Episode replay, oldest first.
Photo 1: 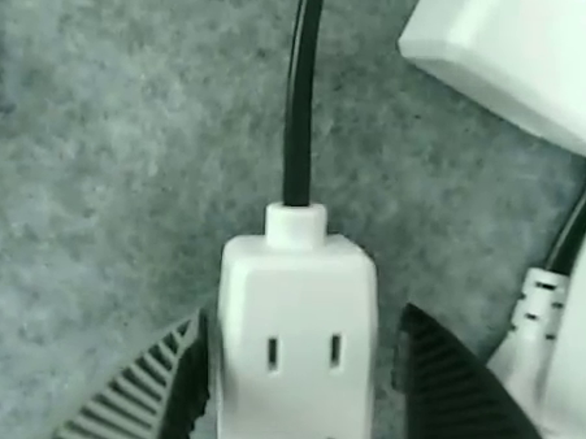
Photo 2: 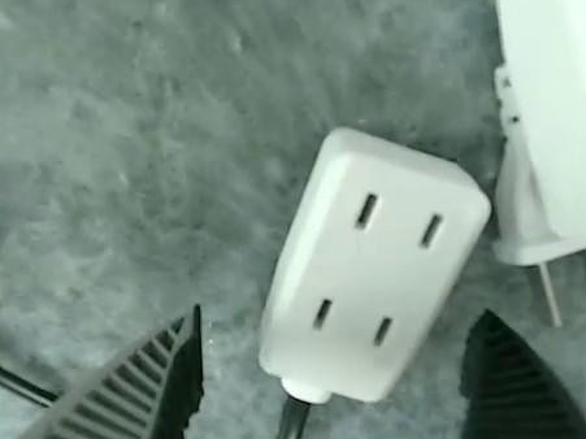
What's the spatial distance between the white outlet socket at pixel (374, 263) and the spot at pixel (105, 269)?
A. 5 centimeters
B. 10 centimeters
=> A.
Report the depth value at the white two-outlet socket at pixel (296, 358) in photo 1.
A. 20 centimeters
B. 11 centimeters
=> B.
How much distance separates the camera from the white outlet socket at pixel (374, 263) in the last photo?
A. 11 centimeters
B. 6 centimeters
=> A.
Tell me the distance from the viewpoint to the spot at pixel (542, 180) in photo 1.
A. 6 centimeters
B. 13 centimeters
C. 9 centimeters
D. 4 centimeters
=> B.
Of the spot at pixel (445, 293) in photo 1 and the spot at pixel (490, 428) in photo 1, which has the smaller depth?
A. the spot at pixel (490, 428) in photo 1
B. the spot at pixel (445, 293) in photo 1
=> A.
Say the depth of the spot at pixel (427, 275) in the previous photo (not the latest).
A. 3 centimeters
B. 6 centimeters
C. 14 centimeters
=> C.
